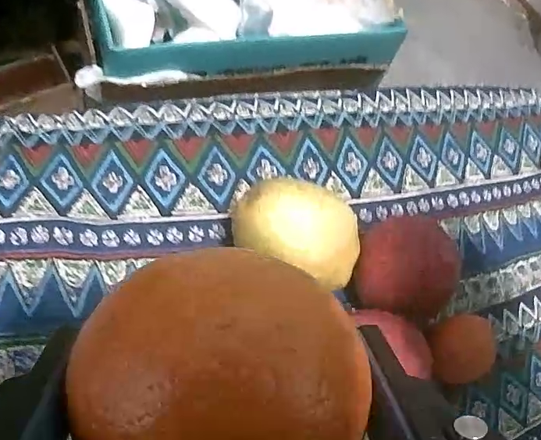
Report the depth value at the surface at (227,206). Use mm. From the lens, the surface at (227,206) is about 328mm away.
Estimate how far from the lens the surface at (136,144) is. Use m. The z-distance from the camera to the surface at (136,144) is 0.318m.
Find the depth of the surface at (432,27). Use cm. Relative to the camera, the surface at (432,27) sits at a depth of 123.5cm.
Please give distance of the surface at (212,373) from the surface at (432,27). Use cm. Taking depth into account, the surface at (212,373) and the surface at (432,27) are 137.4cm apart.
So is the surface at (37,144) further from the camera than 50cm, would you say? No
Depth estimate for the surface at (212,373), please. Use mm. From the lens, the surface at (212,373) is about 79mm away.
